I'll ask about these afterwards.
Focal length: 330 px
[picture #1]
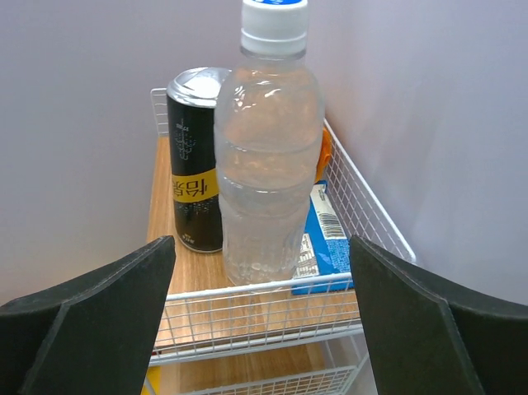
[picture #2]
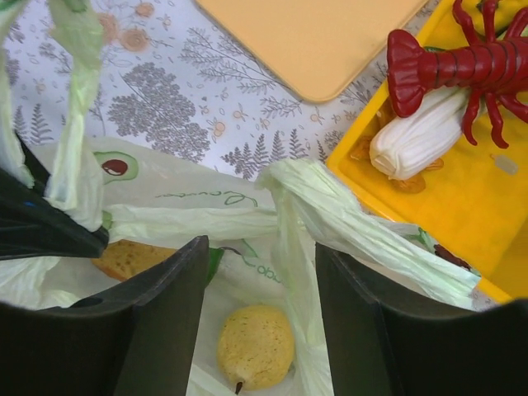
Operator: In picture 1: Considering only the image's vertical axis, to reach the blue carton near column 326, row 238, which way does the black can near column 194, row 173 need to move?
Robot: down
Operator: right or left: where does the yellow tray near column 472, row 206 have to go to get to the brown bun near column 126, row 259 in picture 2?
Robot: left
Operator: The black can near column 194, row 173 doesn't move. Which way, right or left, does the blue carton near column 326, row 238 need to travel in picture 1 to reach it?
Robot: left
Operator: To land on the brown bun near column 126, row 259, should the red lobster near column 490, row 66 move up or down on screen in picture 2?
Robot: down
